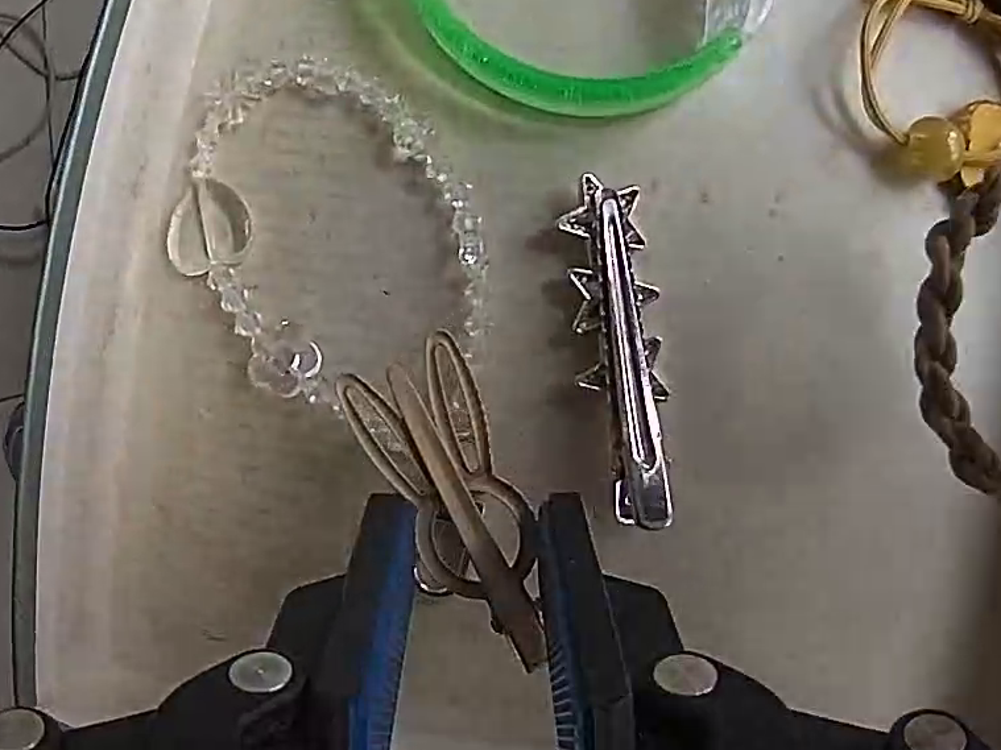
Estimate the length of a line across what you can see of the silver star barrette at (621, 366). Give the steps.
Real span ≈ 6.5 cm
Opposite edges: (598, 178), (641, 527)
Span in pixels = √((641 − 598)² + (527 − 178)²) = 352 px
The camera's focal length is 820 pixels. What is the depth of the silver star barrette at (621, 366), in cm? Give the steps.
Depth = focal length × real span ÷ span in pixels = 820 × 6.5 ÷ 352 = 15.1 cm
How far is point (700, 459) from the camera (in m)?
0.15
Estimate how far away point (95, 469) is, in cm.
14.5
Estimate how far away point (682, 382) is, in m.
0.15
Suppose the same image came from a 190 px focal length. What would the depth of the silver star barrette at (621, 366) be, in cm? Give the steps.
Depth = focal length × real span ÷ span in pixels = 190 × 6.5 ÷ 352 = 3.5 cm
